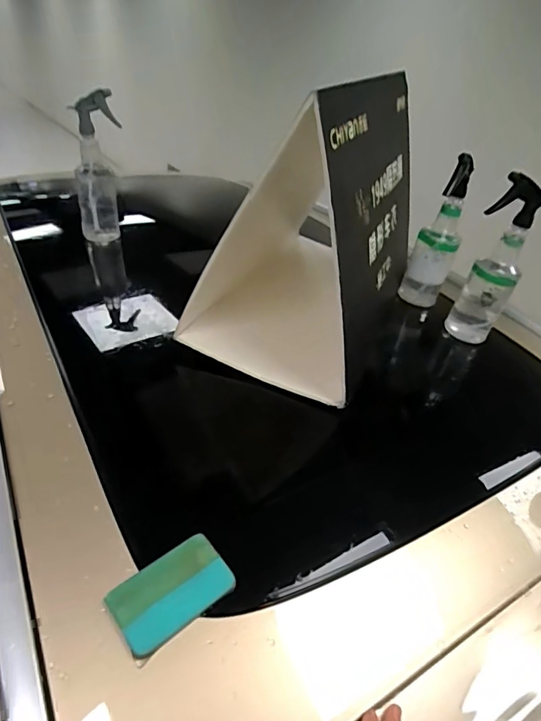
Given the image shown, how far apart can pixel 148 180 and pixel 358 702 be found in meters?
1.60

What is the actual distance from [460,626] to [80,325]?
1.62 m

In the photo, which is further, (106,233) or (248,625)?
(106,233)

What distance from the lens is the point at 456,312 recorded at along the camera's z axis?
1002mm

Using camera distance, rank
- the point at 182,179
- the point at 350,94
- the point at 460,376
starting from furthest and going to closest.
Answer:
the point at 182,179 > the point at 460,376 > the point at 350,94

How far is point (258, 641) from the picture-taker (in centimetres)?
47.9

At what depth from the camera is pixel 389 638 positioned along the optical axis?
50.3cm

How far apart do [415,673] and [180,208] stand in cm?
172.2

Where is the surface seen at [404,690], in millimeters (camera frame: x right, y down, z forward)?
(132, 325, 468)

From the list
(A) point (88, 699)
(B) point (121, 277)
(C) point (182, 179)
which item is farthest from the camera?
(C) point (182, 179)

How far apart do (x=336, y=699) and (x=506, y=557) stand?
28.4 cm

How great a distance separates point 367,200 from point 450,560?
54.5 centimetres

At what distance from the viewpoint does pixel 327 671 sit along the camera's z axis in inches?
18.58

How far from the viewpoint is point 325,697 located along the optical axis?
0.45 metres

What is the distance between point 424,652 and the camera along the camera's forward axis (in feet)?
1.63

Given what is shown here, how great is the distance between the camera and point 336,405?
0.73 m

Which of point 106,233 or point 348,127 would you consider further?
point 106,233

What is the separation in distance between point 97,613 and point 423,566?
0.37 meters

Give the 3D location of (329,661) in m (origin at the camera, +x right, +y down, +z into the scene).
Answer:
(0.060, 0.304, 0.479)

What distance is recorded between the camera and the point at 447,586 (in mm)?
554

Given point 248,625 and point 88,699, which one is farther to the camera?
point 248,625

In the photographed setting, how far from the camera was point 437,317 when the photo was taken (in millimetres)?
1135

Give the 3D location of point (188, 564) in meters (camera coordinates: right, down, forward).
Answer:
(-0.089, 0.222, 0.516)
